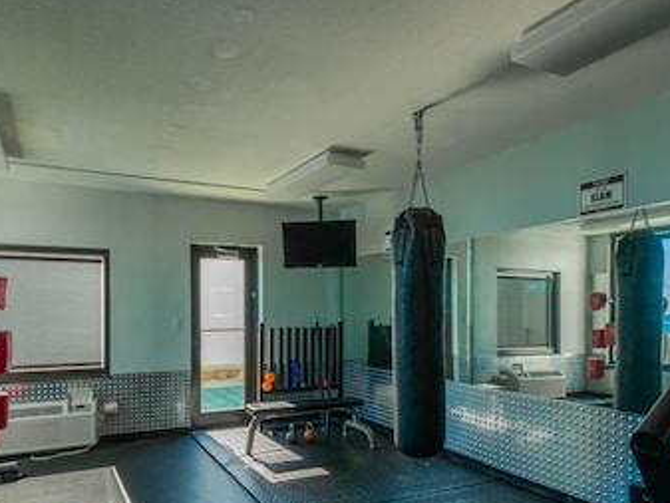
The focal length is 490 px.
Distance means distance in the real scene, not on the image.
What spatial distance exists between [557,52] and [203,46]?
1.70m

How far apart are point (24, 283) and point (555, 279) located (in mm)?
5373

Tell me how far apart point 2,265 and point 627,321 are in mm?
5655

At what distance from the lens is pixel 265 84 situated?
3042mm

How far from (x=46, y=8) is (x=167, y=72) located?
69 cm

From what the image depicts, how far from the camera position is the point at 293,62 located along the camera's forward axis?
280 cm

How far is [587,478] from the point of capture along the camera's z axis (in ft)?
11.3

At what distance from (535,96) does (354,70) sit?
122 cm

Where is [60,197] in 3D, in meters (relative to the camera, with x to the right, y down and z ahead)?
(-2.94, -0.53, 5.17)

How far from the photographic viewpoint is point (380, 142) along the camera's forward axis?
413 centimetres

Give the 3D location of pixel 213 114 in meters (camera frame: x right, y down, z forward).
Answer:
(-0.84, -0.90, 3.45)

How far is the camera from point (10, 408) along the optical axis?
180 inches

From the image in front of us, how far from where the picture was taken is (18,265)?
195 inches

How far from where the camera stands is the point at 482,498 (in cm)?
363

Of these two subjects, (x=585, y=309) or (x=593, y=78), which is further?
(x=585, y=309)

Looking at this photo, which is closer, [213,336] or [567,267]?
[567,267]

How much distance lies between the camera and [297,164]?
15.4 feet

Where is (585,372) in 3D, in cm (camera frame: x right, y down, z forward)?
(244, 123, 486)

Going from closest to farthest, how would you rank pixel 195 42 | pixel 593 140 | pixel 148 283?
pixel 195 42
pixel 593 140
pixel 148 283

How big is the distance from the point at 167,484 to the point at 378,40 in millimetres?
3578

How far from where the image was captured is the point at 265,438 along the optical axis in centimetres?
520

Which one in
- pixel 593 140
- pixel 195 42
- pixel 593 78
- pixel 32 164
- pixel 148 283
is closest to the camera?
pixel 195 42
